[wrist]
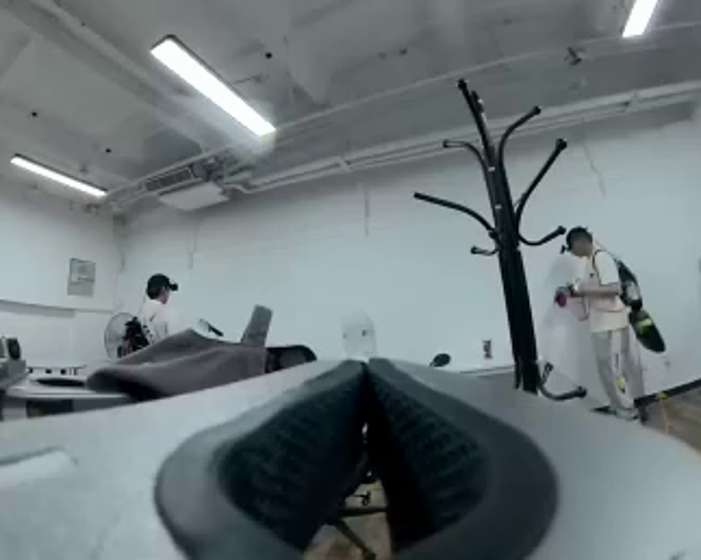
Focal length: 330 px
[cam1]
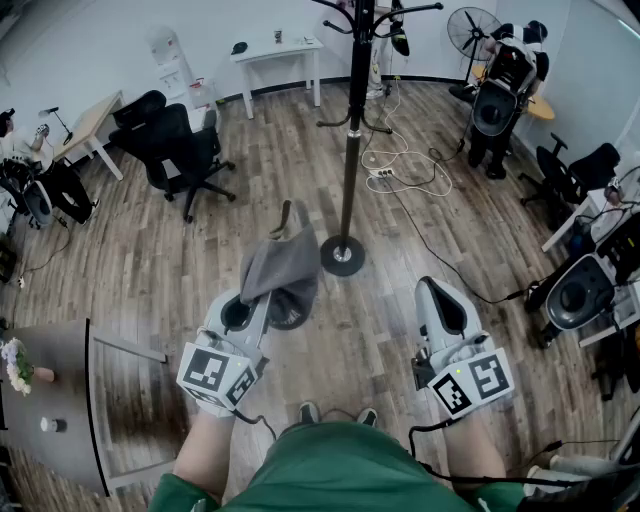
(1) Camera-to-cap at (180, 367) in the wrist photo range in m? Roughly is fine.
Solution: Approx. 0.3 m
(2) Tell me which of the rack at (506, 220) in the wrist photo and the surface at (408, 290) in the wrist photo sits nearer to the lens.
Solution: The rack at (506, 220) in the wrist photo
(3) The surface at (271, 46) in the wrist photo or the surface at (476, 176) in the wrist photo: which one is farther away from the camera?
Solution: The surface at (476, 176) in the wrist photo
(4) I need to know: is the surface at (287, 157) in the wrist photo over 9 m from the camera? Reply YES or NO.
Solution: NO
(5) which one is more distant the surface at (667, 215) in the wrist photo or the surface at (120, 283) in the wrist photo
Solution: The surface at (120, 283) in the wrist photo
